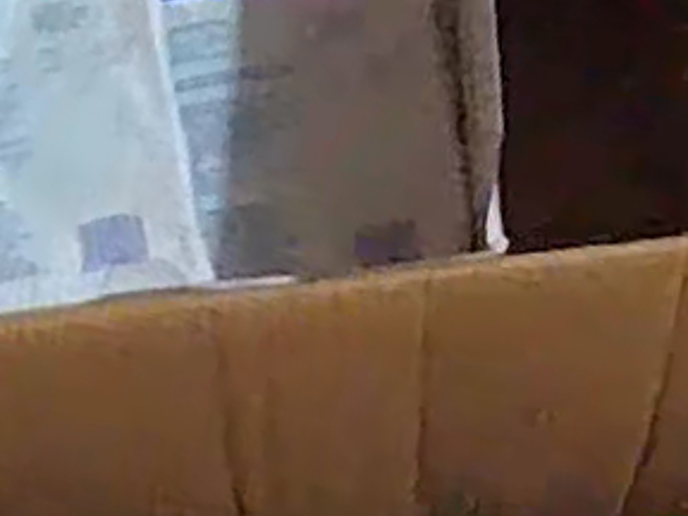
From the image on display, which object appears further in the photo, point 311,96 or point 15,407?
point 311,96

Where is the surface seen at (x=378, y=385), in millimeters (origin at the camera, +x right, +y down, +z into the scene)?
(12, 43, 497)

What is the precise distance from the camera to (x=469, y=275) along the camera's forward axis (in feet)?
1.549

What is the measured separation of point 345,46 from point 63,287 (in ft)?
0.481

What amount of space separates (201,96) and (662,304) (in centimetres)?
18.9

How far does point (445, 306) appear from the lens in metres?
0.476

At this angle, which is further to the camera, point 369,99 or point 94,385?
point 369,99

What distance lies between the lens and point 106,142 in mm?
522

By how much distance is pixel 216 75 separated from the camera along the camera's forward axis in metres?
0.553

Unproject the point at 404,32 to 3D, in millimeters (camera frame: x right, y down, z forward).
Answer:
(24, -89, 567)

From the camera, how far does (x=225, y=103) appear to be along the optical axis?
55.2 cm

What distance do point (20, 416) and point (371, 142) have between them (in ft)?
0.580

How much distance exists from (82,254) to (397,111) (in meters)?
0.138

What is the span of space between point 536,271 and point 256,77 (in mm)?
147

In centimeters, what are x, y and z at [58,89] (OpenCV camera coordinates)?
(-10.5, -6.2, 52.3)

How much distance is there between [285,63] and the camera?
559 millimetres

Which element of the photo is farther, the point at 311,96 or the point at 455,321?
the point at 311,96

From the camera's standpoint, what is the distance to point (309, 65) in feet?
1.834

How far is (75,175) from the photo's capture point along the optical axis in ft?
1.708

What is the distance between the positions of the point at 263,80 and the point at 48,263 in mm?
112

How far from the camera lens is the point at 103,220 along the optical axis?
0.520 meters
